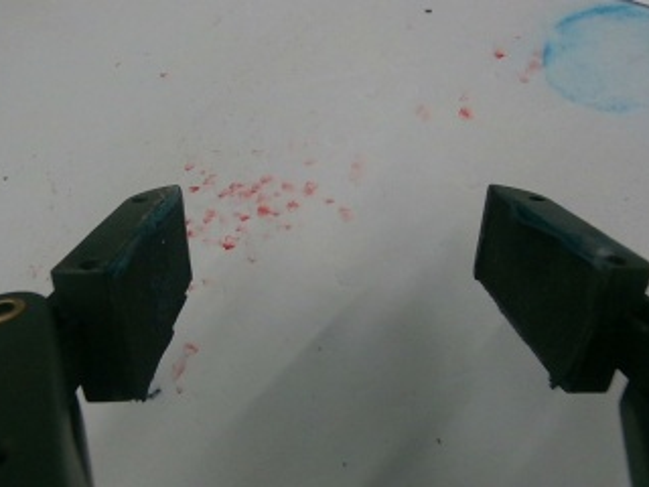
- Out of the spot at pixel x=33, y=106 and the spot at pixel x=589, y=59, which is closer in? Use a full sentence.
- The nearer to the camera, of the spot at pixel x=33, y=106 and the spot at pixel x=589, y=59, is the spot at pixel x=589, y=59.
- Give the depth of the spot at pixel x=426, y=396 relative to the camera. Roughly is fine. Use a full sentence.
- The spot at pixel x=426, y=396 lies at roughly 4 in from the camera.
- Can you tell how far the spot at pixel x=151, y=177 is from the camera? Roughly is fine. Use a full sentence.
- The range from the camera to the spot at pixel x=151, y=177 is 7 in.
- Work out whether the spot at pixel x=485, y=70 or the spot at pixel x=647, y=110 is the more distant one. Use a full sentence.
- Ranking the spot at pixel x=485, y=70 and the spot at pixel x=647, y=110 by depth, the farther comes out as the spot at pixel x=485, y=70.
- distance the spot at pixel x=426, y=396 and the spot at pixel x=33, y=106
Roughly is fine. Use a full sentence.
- The straight-line distance between the spot at pixel x=426, y=396 and the spot at pixel x=33, y=106 is 9 in.
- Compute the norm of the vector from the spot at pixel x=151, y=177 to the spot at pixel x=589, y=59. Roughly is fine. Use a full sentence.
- As the crow flies, the spot at pixel x=151, y=177 to the spot at pixel x=589, y=59 is 6 in.
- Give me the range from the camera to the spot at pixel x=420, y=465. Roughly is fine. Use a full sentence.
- The estimated depth of the spot at pixel x=420, y=465 from the camera is 4 in.
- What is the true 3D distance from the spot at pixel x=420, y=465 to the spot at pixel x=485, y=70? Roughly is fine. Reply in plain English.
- Straight-line distance, the spot at pixel x=420, y=465 to the spot at pixel x=485, y=70: 5 in.
